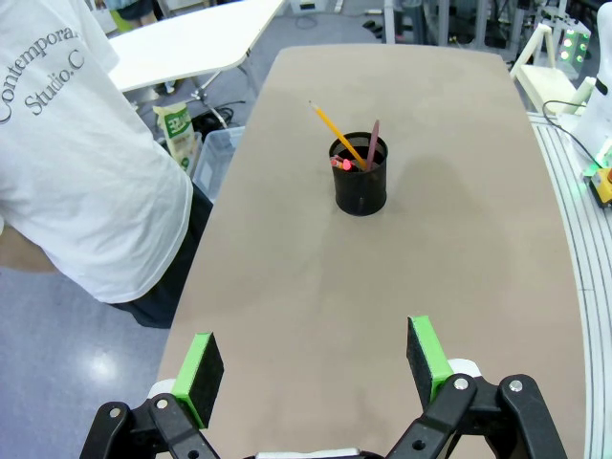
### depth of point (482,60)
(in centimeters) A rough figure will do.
approx. 72cm

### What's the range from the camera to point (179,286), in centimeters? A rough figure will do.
approx. 75cm

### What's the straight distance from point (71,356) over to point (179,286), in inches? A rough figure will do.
approx. 53in

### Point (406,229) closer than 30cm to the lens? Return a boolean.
false

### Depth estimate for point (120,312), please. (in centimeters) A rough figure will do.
approx. 159cm

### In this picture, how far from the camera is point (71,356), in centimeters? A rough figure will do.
approx. 149cm

